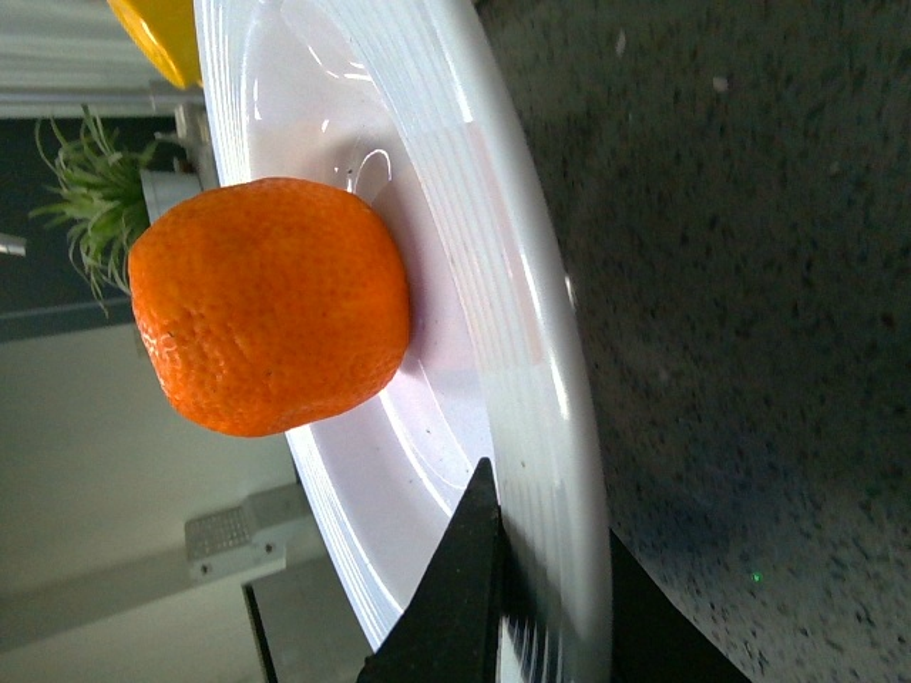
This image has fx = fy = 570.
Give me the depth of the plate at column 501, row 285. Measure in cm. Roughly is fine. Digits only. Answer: 6
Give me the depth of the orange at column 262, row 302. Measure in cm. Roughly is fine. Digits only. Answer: 12
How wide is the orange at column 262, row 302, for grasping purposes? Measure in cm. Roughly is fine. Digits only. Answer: 6
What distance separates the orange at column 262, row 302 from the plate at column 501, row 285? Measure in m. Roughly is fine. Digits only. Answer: 0.08
